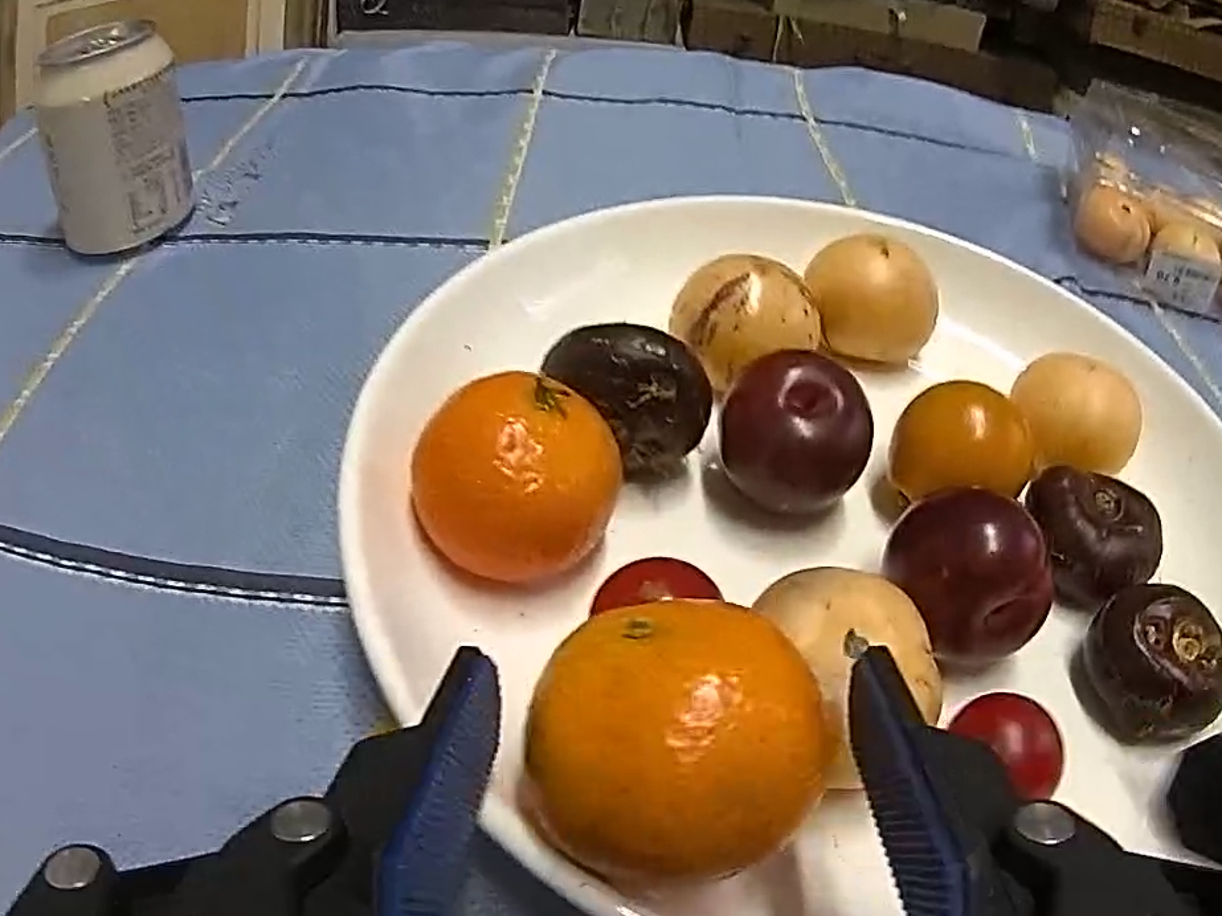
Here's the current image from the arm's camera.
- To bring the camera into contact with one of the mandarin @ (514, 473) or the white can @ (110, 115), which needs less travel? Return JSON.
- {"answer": "the mandarin"}
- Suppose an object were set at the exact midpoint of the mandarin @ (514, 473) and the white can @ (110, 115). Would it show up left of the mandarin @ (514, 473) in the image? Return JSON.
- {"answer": "yes"}
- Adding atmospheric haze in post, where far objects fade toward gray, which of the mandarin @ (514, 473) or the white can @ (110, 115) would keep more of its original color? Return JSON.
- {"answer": "the mandarin"}
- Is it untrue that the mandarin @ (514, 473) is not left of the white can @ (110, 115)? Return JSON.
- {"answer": "no"}
